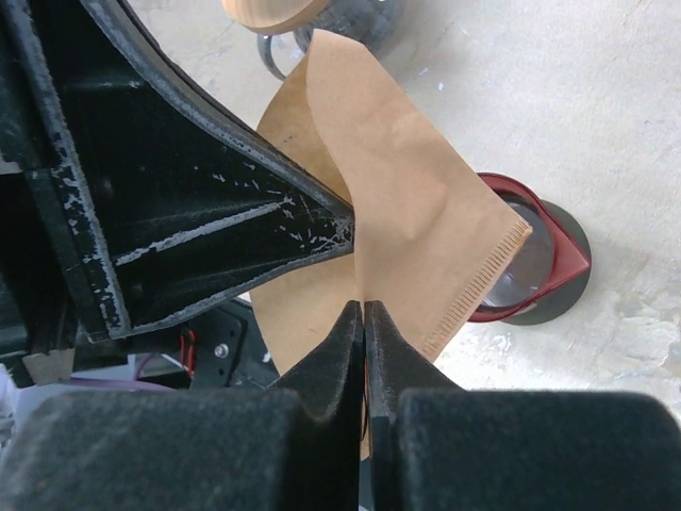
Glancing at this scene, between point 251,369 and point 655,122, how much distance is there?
0.387 m

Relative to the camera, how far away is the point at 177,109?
110mm

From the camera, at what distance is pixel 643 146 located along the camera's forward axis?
0.962 ft

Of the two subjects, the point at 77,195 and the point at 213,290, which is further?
the point at 213,290

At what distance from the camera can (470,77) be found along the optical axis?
360 mm

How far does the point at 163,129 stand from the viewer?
0.114m

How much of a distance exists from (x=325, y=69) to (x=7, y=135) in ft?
0.266

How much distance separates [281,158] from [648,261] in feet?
0.882

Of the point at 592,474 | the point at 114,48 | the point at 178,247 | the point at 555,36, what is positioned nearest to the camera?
the point at 592,474

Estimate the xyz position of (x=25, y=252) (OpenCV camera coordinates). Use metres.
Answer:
(-0.069, -0.001, 0.105)

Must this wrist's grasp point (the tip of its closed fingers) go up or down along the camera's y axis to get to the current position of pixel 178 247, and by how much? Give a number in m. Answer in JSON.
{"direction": "up", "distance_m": 0.020}

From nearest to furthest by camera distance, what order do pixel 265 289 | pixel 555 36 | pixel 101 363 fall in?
pixel 265 289, pixel 555 36, pixel 101 363

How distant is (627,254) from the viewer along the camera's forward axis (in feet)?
0.963

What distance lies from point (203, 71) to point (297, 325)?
0.454 meters

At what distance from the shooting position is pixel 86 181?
10.4cm

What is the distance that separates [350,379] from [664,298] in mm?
283

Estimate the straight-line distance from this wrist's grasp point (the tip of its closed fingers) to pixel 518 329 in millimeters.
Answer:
218

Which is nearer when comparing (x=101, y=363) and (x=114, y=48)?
(x=114, y=48)

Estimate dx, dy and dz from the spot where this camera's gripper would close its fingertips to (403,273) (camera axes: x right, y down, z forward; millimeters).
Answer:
(14, -12, 7)

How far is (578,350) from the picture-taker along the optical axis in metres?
0.305

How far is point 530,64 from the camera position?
0.336 meters

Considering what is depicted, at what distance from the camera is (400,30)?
1.301 feet

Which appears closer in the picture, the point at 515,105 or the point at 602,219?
the point at 602,219

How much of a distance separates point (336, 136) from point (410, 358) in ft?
0.241

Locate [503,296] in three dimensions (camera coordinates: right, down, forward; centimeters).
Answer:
(7.9, 2.0, 22.0)

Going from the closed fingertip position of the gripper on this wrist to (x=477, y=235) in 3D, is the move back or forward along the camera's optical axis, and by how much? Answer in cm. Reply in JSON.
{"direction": "forward", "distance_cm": 2.4}

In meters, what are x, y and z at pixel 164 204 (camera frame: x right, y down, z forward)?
(-0.046, -0.013, 0.124)
